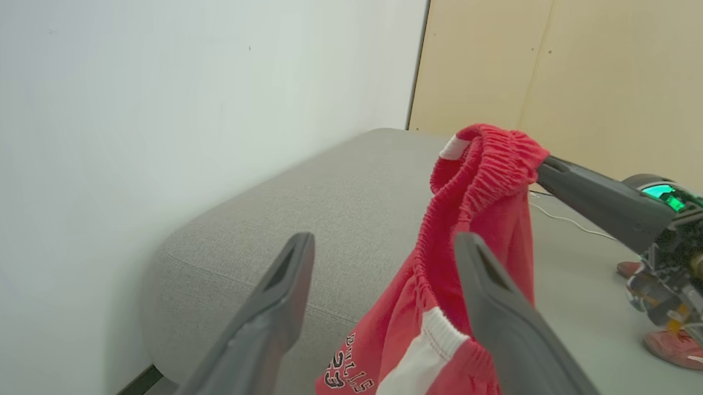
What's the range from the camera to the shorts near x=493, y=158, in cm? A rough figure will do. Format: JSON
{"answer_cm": 17}
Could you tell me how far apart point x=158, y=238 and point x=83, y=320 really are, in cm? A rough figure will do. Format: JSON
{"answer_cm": 15}
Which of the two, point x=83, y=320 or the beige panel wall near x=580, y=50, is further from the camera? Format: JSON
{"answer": "beige panel wall near x=580, y=50"}
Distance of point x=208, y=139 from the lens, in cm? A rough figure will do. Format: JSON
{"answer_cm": 67}
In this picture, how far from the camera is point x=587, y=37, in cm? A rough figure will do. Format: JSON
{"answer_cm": 153}
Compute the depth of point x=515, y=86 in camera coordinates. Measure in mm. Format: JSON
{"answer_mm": 1726}
